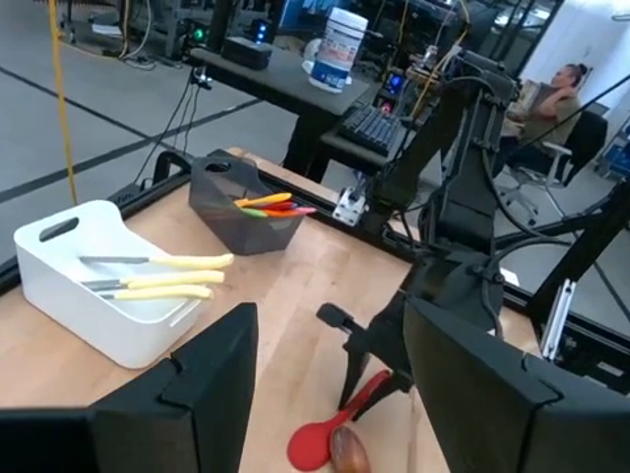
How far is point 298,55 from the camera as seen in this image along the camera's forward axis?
1568 mm

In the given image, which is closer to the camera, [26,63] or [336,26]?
[336,26]

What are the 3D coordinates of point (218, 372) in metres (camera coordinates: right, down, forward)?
(-0.016, 0.022, 0.069)

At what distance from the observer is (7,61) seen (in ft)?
10.591

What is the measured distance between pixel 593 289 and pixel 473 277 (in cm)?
354.8

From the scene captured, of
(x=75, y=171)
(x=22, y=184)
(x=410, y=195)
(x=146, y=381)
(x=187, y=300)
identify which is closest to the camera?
(x=146, y=381)

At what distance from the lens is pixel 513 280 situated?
0.969m

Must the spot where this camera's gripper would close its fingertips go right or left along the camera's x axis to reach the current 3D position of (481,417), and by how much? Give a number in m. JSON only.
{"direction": "right", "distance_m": 0.025}

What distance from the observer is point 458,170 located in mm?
511

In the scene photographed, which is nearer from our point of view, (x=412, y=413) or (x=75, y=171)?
(x=412, y=413)

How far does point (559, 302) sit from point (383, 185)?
0.389 meters

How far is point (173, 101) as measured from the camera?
375.7 cm

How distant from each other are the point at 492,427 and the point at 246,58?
1267 mm

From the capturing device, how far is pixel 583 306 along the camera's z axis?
3.068 metres

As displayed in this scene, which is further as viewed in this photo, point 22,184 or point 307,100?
point 22,184

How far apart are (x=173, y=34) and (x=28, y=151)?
298.8 centimetres

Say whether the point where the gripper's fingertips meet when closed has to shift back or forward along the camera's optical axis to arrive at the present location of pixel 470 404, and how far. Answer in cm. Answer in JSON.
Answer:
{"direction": "back", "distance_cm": 3.4}

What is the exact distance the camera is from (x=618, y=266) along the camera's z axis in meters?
4.039

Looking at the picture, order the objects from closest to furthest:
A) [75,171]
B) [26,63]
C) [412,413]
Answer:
[412,413]
[75,171]
[26,63]

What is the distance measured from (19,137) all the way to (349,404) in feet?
8.913

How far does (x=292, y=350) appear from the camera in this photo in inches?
21.85

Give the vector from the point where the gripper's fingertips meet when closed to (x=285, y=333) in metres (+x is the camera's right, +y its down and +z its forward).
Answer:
(-0.044, 0.111, 0.467)

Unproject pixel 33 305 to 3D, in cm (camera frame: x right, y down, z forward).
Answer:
(-32.2, 7.9, 46.2)

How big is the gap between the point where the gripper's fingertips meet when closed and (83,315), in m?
0.406

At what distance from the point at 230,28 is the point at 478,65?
0.830 m

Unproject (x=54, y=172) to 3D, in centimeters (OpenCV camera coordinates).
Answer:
(-142.1, -34.7, 222.1)

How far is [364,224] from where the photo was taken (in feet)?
2.910
